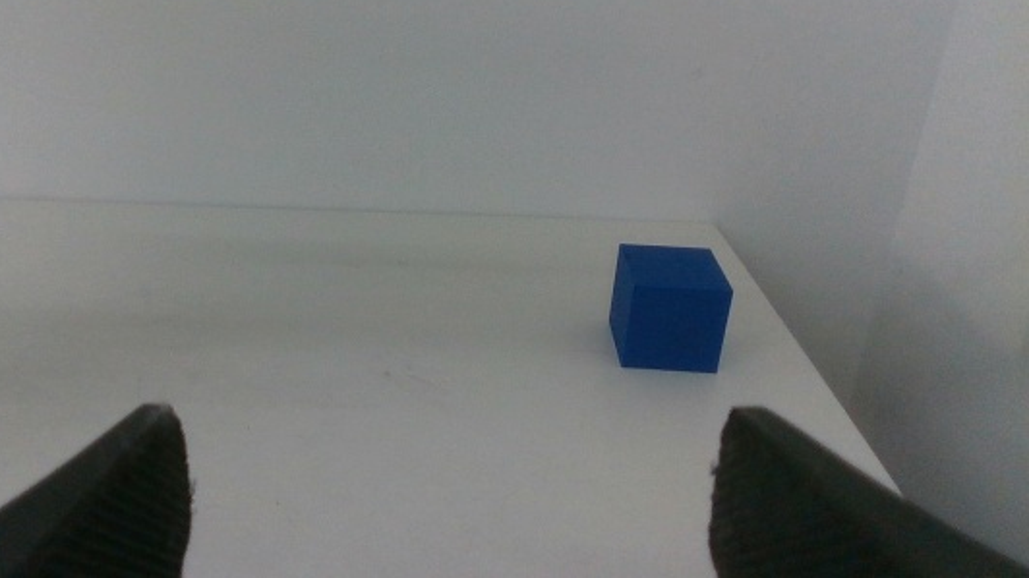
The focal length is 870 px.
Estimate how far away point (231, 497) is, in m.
0.38
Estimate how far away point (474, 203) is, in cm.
69.2
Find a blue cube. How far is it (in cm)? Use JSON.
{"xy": [672, 308], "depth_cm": 46.8}
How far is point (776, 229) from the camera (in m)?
0.70
